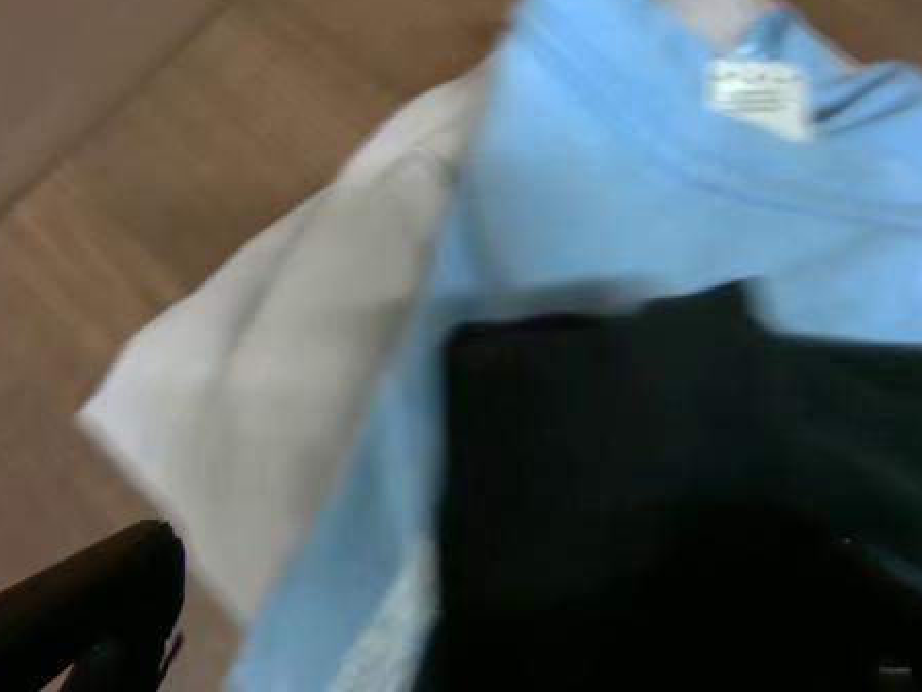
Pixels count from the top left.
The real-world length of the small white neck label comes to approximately 2.9 cm.
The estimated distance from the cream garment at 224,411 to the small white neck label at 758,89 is 17.3 cm.
